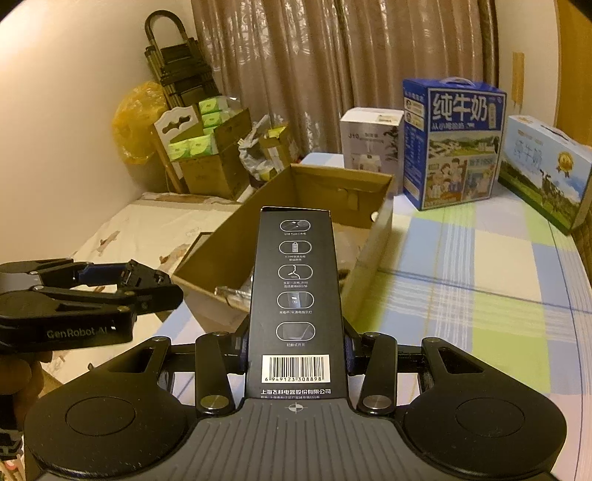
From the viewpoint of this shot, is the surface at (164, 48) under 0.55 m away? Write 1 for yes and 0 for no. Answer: 0
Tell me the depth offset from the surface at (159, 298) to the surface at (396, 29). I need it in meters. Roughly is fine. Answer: 0.86 m
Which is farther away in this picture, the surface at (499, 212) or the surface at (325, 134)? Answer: the surface at (325, 134)
